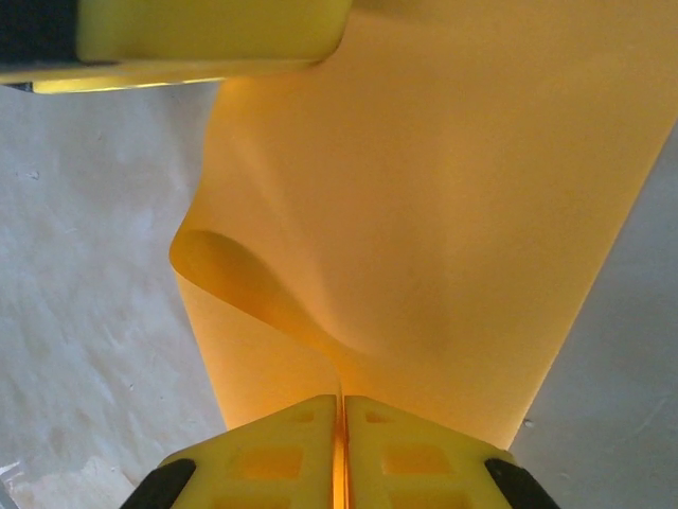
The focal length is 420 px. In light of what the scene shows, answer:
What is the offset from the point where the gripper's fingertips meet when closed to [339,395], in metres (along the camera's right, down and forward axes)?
(-0.001, -0.003, 0.006)

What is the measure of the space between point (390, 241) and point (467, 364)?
3.0 centimetres

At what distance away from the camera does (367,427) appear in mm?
74

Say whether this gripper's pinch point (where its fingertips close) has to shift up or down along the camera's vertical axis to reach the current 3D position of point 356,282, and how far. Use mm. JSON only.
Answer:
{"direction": "up", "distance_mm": 30}

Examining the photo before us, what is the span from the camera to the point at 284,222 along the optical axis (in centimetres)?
10.4

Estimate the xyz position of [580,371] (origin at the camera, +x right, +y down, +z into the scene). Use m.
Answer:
(0.044, 0.021, 0.076)

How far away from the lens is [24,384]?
0.194m

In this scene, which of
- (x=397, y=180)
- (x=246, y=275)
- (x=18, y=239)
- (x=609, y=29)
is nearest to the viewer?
(x=609, y=29)

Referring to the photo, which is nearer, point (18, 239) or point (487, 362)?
point (487, 362)

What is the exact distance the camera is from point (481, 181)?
3.16 inches

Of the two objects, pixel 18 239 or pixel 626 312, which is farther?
pixel 18 239

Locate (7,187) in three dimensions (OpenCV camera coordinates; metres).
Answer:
(-0.144, -0.031, 0.180)

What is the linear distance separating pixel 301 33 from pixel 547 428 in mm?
82

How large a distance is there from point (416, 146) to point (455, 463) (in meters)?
0.059

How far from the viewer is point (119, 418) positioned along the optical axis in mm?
156

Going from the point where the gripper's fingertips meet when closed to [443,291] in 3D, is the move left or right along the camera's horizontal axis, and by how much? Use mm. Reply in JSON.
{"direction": "right", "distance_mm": 21}

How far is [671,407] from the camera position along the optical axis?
0.069 metres

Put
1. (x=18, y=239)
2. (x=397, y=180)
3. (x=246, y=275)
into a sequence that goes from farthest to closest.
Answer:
(x=18, y=239) → (x=246, y=275) → (x=397, y=180)

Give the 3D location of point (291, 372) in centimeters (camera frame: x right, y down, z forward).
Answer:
(-1.2, 2.9, 10.8)

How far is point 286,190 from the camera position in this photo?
10.3 centimetres

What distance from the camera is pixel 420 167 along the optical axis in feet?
0.281

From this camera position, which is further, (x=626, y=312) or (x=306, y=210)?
(x=306, y=210)

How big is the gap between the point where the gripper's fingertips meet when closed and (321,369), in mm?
13

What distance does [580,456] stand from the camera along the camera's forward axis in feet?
0.254

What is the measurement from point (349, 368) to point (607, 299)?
5.6 centimetres

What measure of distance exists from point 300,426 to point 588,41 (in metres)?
0.082

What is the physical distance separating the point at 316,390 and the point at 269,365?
1.6 centimetres
